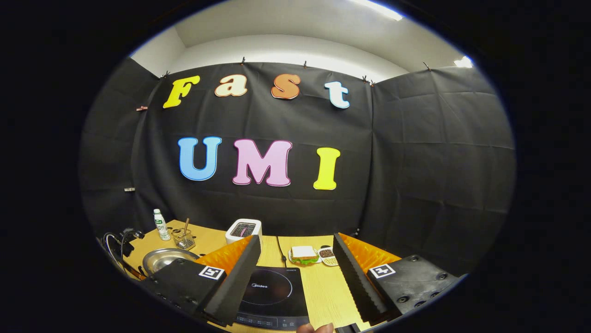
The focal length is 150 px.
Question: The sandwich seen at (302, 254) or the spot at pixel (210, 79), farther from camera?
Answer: The spot at pixel (210, 79)

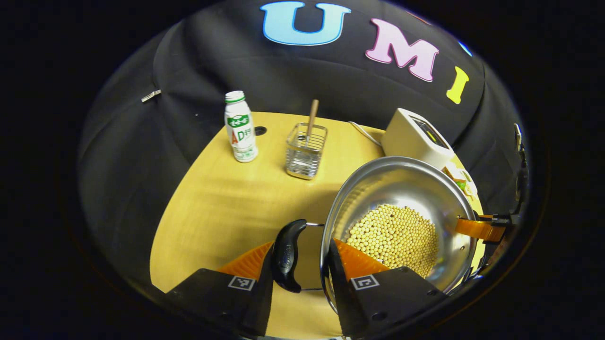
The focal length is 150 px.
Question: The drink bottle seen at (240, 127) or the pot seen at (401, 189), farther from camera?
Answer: The drink bottle

